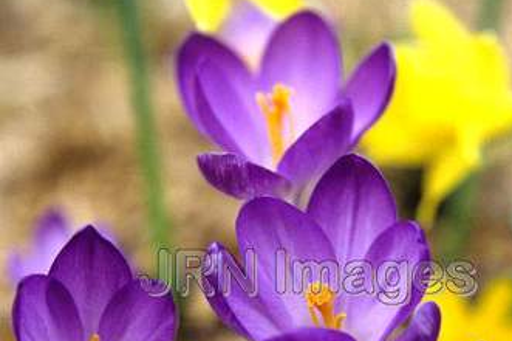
- Which is the more faraway one, the green stem at <138, 75> or the crocus petal at <303, 65>?
- the green stem
- Which is the more faraway one, the spot at <506, 337> or the spot at <392, 244>?
- the spot at <506, 337>
- Tell me how far it is between the purple crocus flower at <328, 282> and the green stem at <138, 75>. Give it in cm. A rough figure will do.
- 15 cm
- The purple crocus flower at <328, 282> is how far from the camera in cm? A rough figure will do.
- 37 cm
